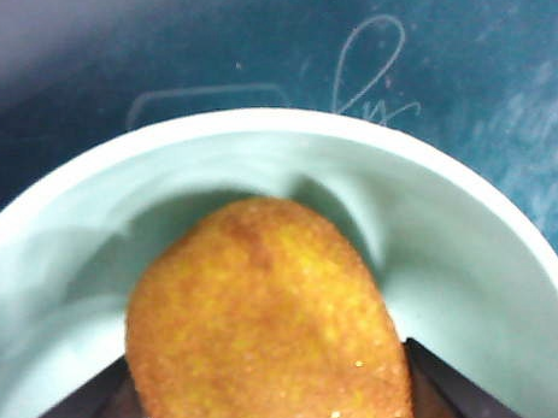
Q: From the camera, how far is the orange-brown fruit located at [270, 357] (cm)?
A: Roughly 9.6 cm.
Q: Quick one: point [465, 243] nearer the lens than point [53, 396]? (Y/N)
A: Y.
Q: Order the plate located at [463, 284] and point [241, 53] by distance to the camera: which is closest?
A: That would be the plate located at [463, 284].
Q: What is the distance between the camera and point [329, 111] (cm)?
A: 14.3 cm from the camera.
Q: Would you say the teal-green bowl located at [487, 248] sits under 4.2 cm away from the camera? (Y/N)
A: N.
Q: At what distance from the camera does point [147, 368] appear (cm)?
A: Point [147, 368] sits about 9.8 cm away.
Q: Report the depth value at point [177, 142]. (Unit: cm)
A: I'd say 8.7 cm.
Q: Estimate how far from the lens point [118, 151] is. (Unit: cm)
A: Estimated at 8.5 cm.
